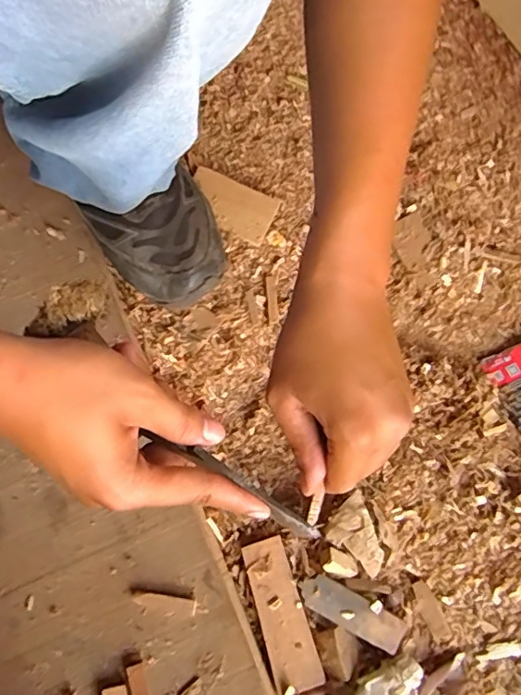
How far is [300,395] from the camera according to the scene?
294mm

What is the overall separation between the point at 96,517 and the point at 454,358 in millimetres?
357

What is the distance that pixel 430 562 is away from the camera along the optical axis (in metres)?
0.455

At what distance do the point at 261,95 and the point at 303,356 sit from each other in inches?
16.89

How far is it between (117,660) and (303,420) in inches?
9.73

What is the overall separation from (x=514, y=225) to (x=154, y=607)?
0.495m

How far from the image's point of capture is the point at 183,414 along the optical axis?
0.288 meters

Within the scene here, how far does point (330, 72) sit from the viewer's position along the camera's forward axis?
0.304 m

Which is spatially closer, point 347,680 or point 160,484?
point 160,484

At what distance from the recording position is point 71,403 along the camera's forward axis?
0.247m

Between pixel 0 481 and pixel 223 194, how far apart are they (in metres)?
0.339

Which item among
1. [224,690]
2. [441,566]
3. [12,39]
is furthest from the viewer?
[441,566]

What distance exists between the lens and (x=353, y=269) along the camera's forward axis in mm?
291

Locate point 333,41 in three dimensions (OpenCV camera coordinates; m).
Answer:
(0.041, -0.174, 0.303)

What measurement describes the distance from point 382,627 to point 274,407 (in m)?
0.237

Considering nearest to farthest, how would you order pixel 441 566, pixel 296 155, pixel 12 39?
pixel 12 39 → pixel 441 566 → pixel 296 155

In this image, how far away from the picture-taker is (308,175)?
0.580 m

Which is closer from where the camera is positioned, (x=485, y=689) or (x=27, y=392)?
(x=27, y=392)

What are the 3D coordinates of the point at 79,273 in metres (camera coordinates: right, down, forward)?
(-0.165, -0.068, 0.504)

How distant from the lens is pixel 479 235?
0.538 m

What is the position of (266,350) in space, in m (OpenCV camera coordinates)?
(0.007, 0.003, 0.529)

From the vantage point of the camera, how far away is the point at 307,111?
59.4 centimetres

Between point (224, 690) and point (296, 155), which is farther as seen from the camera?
point (296, 155)
